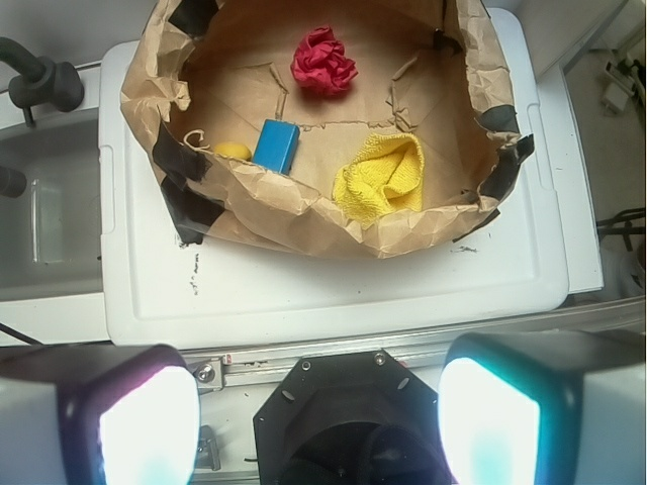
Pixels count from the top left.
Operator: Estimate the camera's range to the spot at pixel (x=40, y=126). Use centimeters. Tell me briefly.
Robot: 32.1cm.
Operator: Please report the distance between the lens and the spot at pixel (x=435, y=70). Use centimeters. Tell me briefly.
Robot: 29.2cm or so.
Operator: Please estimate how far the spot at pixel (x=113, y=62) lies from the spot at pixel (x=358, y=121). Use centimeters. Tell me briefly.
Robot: ~24.6cm
